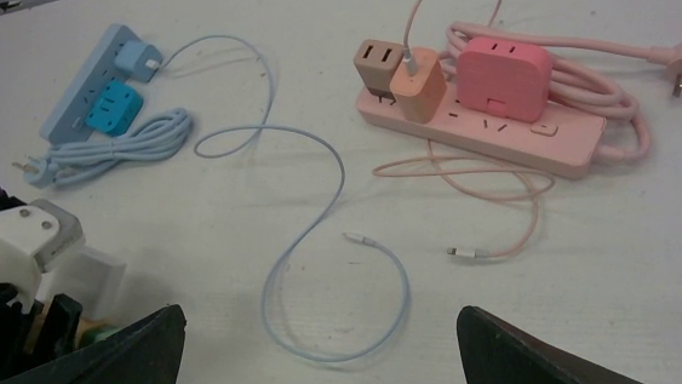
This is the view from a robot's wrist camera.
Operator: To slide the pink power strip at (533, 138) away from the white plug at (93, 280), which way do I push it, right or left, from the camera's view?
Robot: Right
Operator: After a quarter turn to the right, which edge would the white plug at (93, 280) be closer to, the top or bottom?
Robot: Top
